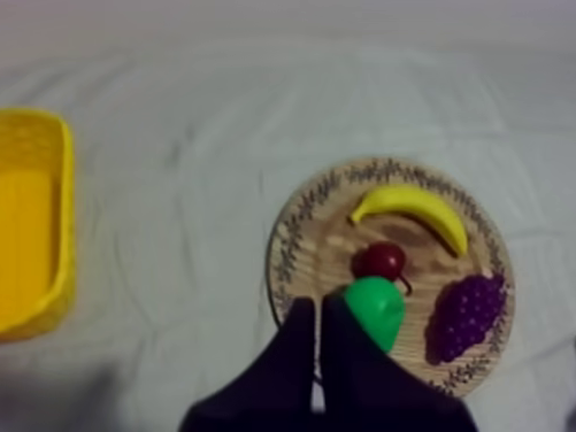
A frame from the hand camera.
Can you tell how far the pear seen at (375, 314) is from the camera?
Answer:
Around 43.6cm.
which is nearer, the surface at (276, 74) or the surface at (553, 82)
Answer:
The surface at (276, 74), it seems.
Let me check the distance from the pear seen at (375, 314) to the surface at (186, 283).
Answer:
Looks like 20.1cm.
